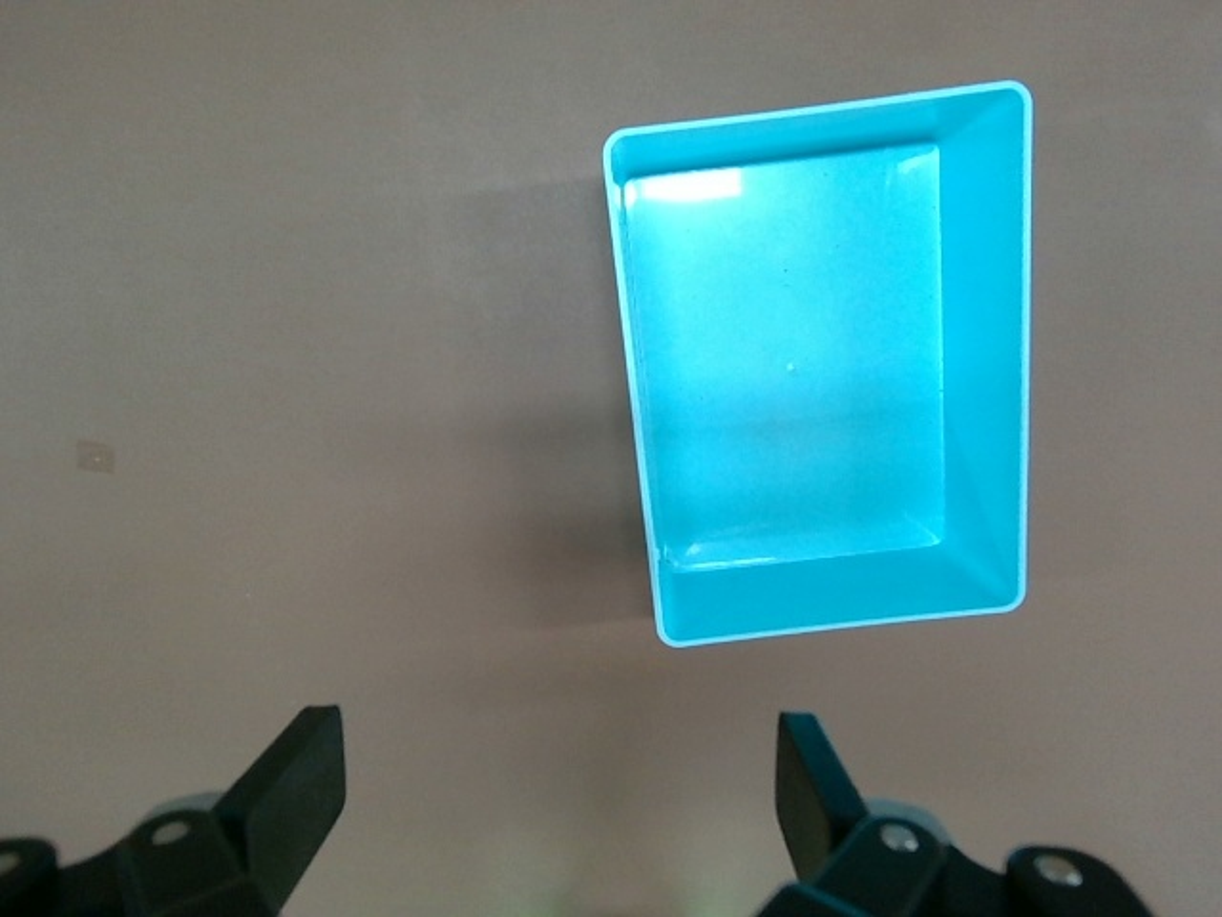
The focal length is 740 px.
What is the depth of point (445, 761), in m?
0.624
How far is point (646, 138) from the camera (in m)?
0.407
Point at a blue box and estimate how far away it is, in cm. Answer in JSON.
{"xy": [825, 262], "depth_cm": 51.9}
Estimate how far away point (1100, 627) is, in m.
0.588
